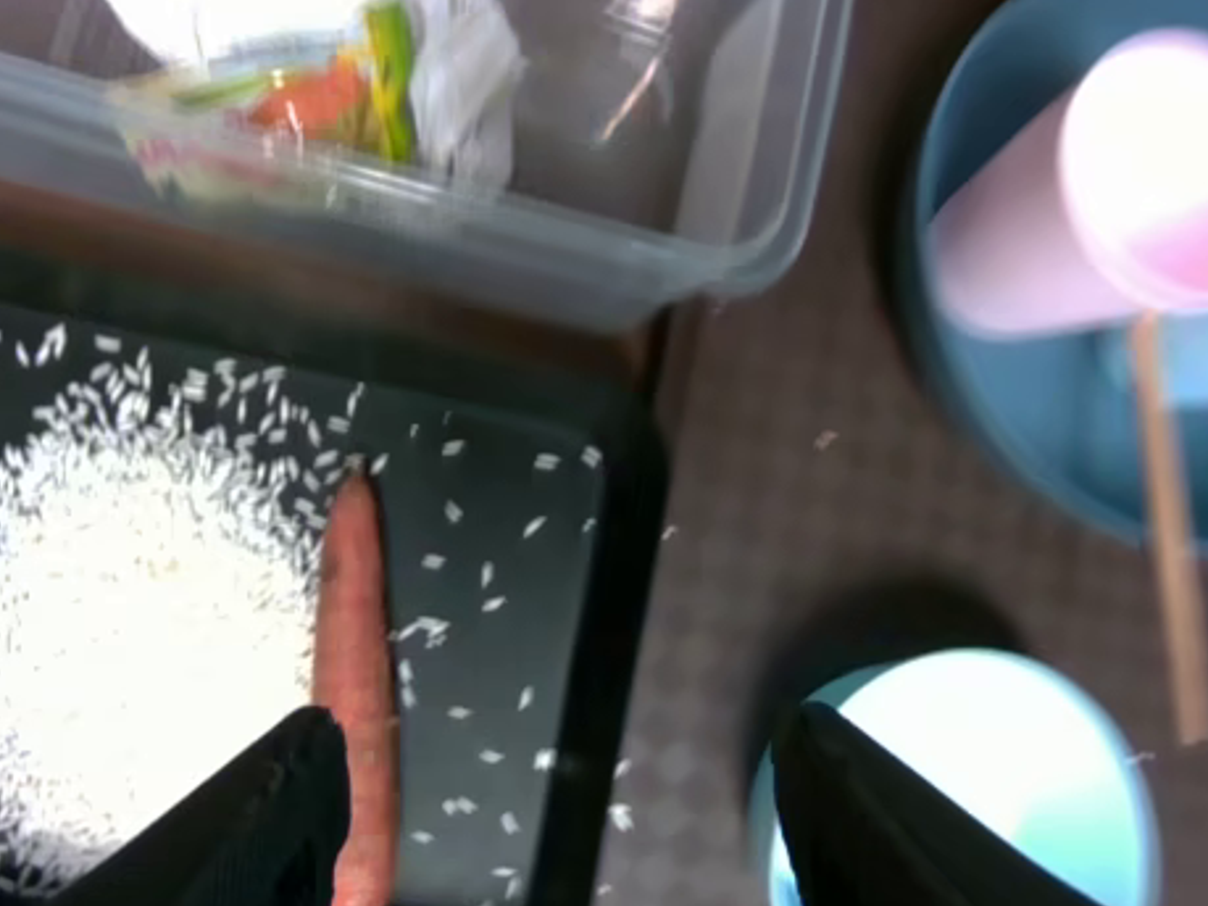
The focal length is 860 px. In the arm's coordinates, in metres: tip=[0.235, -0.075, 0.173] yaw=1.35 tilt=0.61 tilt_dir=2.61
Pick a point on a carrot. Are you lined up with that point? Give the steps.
Carrot: at (351, 643)
Spot straight below the gripper: (430, 620)
Gap right in the image ~ -0.024 m
Gap up in the image ~ -0.005 m
Image right, in the arm's axes = (cos(yaw), sin(yaw)) = (cos(1.35), sin(1.35)) = (0.219, 0.976)
Image up, in the arm's axes = (-sin(yaw), cos(yaw)) = (-0.976, 0.219)
Move = gap right * image right + gap up * image up = -0.024 * (0.219, 0.976) + (-0.005) * (-0.976, 0.219) = (0.000, -0.025) m
Goal = tip + move = (0.235, -0.075) + (0.000, -0.025) = (0.235, -0.100) m
Length of the move = sqrt(0.000**2 + (-0.025)**2) = 0.025 m
Lined up (within 0.02 m)? 0.025 >= 0.02, so no
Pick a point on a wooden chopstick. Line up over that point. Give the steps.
Wooden chopstick: at (1164, 467)
Spot straight below the gripper: (430, 620)
Gap right in the image ~ 0.222 m
Gap up in the image ~ 0.049 m
Image right, in the arm's axes = (cos(yaw), sin(yaw)) = (cos(1.35), sin(1.35)) = (0.219, 0.976)
Image up, in the arm's axes = (-sin(yaw), cos(yaw)) = (-0.976, 0.219)
Move = gap right * image right + gap up * image up = 0.222 * (0.219, 0.976) + 0.049 * (-0.976, 0.219) = (0.001, 0.227) m
Goal = tip + move = (0.235, -0.075) + (0.001, 0.227) = (0.236, 0.152) m
Length of the move = sqrt(0.001**2 + 0.227**2) = 0.227 m
Lined up already (within 0.02 m)? 0.227 >= 0.02, so no
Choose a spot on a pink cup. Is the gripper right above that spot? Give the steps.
Pink cup: at (1130, 212)
Spot straight below the gripper: (430, 620)
Gap right in the image ~ 0.207 m
Gap up in the image ~ 0.127 m
Image right, in the arm's axes = (cos(yaw), sin(yaw)) = (cos(1.35), sin(1.35)) = (0.219, 0.976)
Image up, in the arm's axes = (-sin(yaw), cos(yaw)) = (-0.976, 0.219)
Move = gap right * image right + gap up * image up = 0.207 * (0.219, 0.976) + 0.127 * (-0.976, 0.219) = (-0.079, 0.230) m
Goal = tip + move = (0.235, -0.075) + (-0.079, 0.230) = (0.156, 0.155) m
Length of the move = sqrt((-0.079)**2 + 0.230**2) = 0.243 m
Lined up (within 0.02 m)? 0.243 >= 0.02, so no
